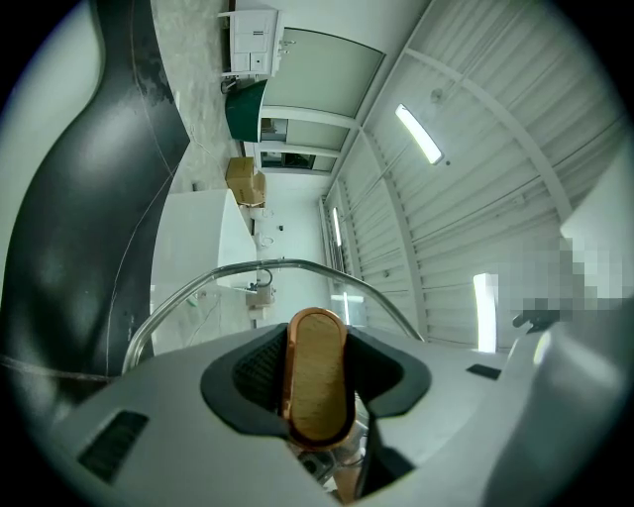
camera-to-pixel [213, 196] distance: 3.1 feet
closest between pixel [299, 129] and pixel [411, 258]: Pixel [411, 258]
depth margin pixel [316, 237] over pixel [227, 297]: 7.9 feet
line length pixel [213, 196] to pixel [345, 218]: 10.8 feet
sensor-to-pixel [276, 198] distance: 15.3 feet
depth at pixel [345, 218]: 12.5 feet
